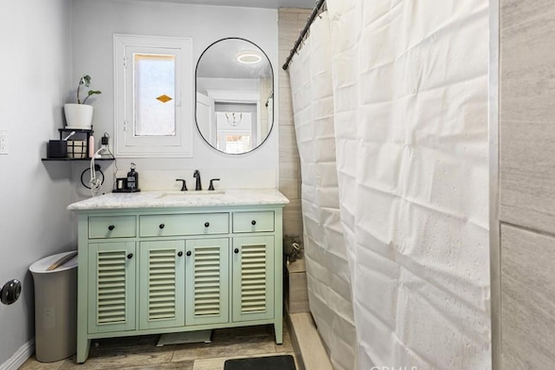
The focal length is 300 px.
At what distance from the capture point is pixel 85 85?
2.27 metres

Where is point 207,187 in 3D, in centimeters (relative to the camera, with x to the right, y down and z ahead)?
(-59, 2, 249)

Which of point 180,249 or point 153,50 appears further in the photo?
point 153,50

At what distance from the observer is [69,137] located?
7.21 ft

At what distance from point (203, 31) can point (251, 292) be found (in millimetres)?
2089

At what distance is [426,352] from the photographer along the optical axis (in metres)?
0.73

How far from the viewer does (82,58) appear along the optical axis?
232 centimetres

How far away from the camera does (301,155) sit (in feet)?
6.65

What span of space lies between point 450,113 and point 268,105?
2.02m

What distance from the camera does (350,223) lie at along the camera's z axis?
1157 mm

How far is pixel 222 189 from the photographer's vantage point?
251cm

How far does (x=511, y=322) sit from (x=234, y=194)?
77.2 inches

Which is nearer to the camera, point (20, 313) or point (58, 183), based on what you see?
point (20, 313)

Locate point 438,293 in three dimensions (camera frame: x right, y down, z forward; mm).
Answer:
(369, 247, 688)

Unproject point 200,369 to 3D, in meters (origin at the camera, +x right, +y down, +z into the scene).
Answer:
(-0.45, 1.09, 1.77)

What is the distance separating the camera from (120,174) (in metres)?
2.38

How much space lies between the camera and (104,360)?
185 cm

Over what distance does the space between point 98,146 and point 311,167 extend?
1736mm

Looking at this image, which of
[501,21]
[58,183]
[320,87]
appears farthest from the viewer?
[58,183]

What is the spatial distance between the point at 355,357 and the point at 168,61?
242 centimetres

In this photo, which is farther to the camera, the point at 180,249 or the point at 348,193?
the point at 180,249

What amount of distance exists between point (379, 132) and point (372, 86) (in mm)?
151

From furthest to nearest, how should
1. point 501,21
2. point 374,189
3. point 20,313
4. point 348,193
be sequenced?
point 20,313
point 348,193
point 374,189
point 501,21
